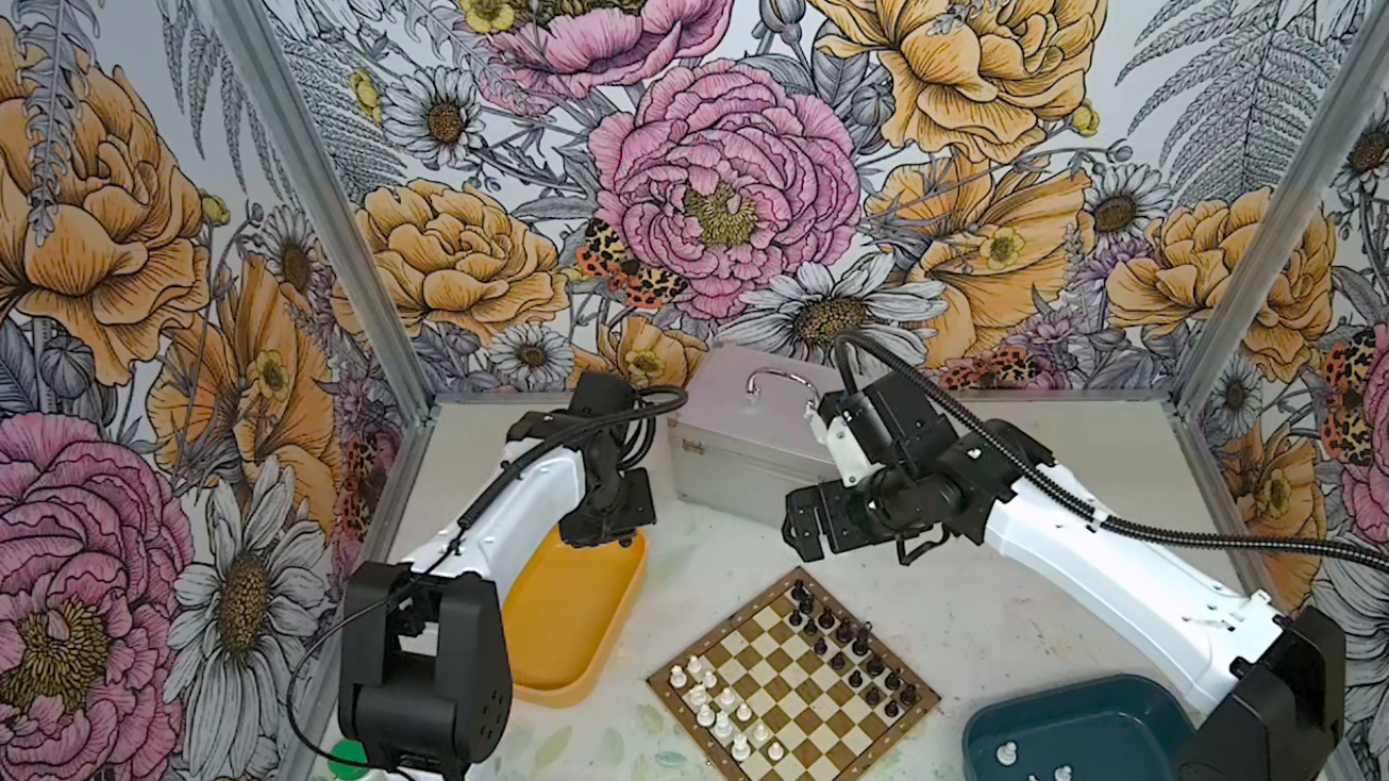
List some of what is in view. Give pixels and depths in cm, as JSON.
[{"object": "wooden chess board", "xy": [779, 701], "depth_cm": 91.3}]
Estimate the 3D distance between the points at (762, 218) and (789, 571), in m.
0.461
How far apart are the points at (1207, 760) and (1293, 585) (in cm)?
69.2
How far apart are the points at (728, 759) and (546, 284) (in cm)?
68.6
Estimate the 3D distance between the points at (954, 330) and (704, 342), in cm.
37.2
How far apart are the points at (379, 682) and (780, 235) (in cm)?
76.9
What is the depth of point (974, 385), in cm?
129.4
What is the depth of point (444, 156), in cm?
99.1
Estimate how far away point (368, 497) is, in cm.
113.9
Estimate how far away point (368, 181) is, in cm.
101.6
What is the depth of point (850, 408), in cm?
65.2
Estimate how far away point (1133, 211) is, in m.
1.053
